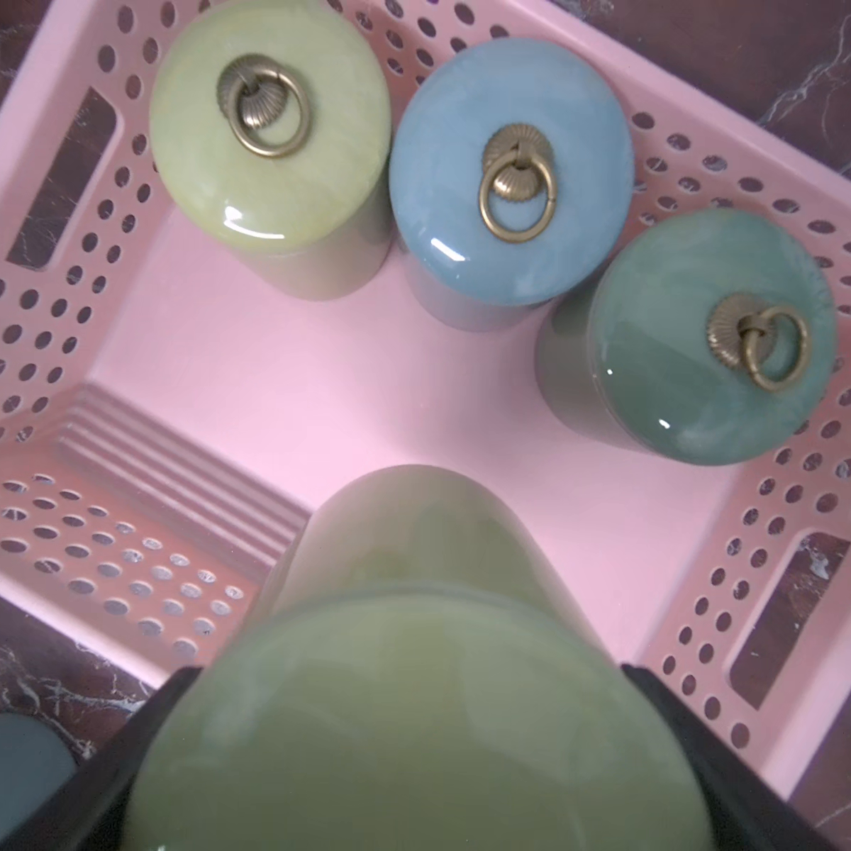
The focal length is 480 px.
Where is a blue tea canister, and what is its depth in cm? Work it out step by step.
Position in the image: (513, 146)
Opposite edges: (392, 203), (632, 158)
Size in pixels = √((632 − 392)² + (203 − 158)²) = 244 px
Actual size ≈ 7.9 cm
Distance from the camera = focal length × actual size ÷ size in pixels = 480 × 7.9 ÷ 244 = 15.5 cm
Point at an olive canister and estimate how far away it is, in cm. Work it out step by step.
Position in the image: (271, 108)
Opposite edges: (153, 150), (388, 149)
Size in pixels = √((388 − 153)² + (150 − 149)²) = 235 px
Actual size ≈ 7.6 cm
Distance from the camera = focal length × actual size ÷ size in pixels = 480 × 7.6 ÷ 235 = 15.5 cm
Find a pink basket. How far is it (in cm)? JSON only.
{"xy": [115, 476], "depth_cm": 24.6}
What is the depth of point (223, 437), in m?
0.245
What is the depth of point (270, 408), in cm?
24.4
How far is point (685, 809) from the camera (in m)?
0.061
